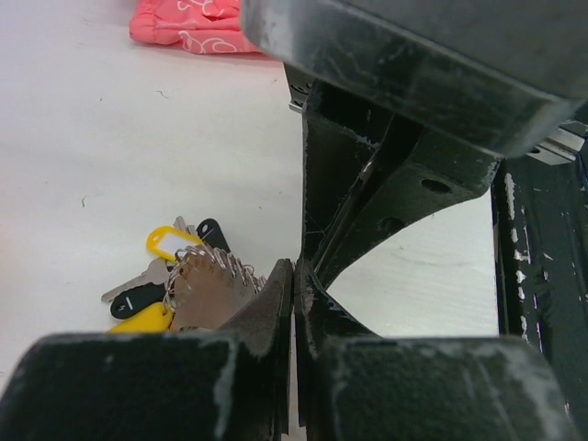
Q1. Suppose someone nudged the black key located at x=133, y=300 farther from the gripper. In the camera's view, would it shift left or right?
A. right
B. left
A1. B.

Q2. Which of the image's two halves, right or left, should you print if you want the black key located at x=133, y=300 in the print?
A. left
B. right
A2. A.

